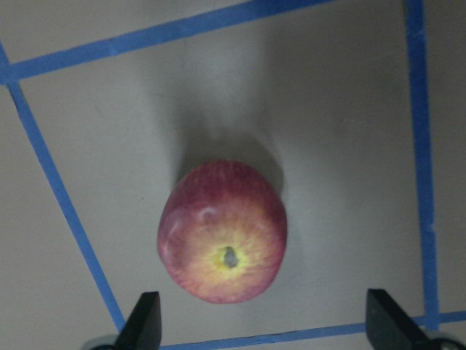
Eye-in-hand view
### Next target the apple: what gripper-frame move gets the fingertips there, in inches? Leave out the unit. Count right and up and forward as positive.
[-0.7, 1.1, 0.5]

